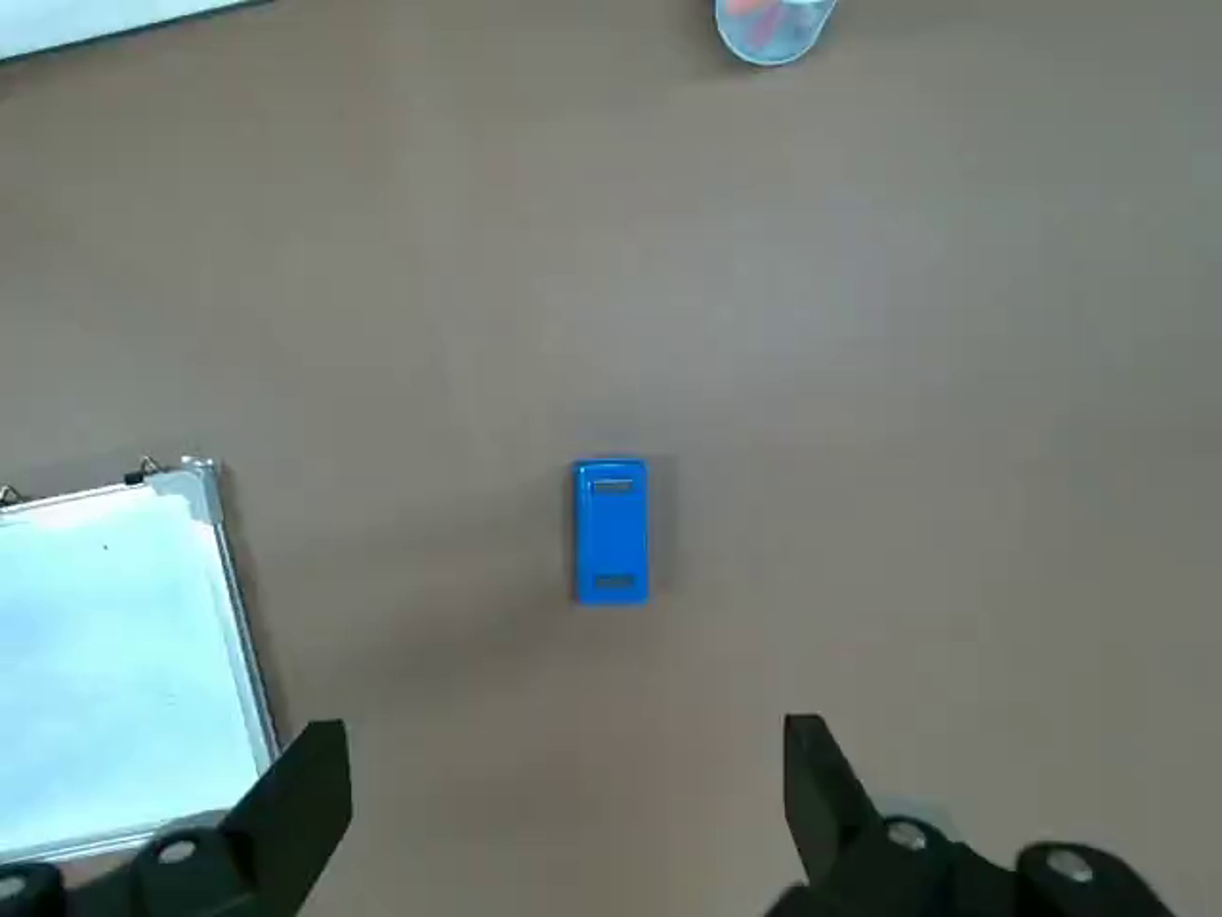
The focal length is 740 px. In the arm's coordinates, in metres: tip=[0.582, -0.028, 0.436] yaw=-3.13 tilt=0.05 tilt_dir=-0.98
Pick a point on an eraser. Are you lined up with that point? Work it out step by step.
Eraser: pixel (611, 532)
Going straight down, the gripper lands at: (619, 498)
Error right in the image ≈ -0.006 m
Error up in the image ≈ -0.025 m
Image right, in the arm's axes = (cos(yaw), sin(yaw)) = (cos(-3.13), sin(-3.13)) = (-1.000, -0.012)
Image up, in the arm's axes = (-sin(yaw), cos(yaw)) = (0.012, -1.000)
Move = error right × image right + error up × image up = -0.006 × (-1.000, -0.012) + (-0.025) × (0.012, -1.000) = (0.006, 0.025) m
New position = tip + move = (0.582, -0.028) + (0.006, 0.025) = (0.588, -0.003) m
Length of the move = √(0.006² + 0.025²) = 0.026 m
Lined up (within 0.02 m)? 0.026 ≥ 0.02, so no
